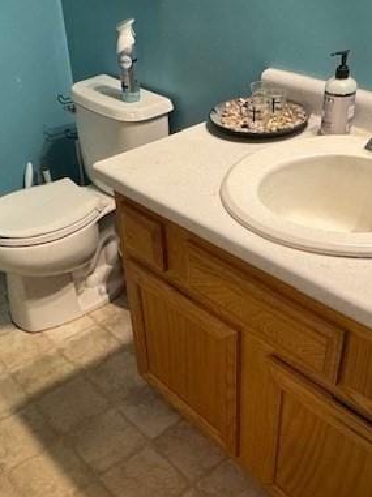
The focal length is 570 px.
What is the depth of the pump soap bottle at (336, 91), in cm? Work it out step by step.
Endpoints: (343, 49), (336, 135)
Real size: about 19.2 cm
Apparent size = sqrt((343 - 336)^2 + (135 - 49)^2) = 86 px
Distance from the camera = focal length * real size / apparent size = 570 * 19.2 / 86 = 127.3 cm
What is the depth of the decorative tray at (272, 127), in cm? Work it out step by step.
Endpoints: (208, 115), (308, 122)
Real size: about 24.6 cm
Apparent size = sqrt((308 - 208)^2 + (122 - 115)^2) = 100 px
Distance from the camera = focal length * real size / apparent size = 570 * 24.6 / 100 = 140.2 cm
